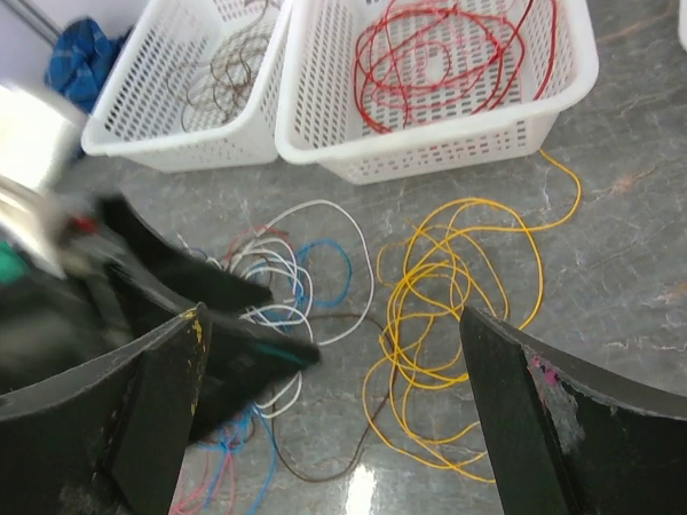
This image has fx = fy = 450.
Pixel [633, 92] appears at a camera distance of 40.9 centimeters.
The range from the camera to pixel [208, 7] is 68.4 centimeters.
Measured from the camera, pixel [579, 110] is 42.2 centimeters away.
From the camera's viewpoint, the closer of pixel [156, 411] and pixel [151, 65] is pixel [156, 411].
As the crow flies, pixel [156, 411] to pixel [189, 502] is 36.8 centimeters.
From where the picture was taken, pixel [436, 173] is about 45.4 centimeters away.
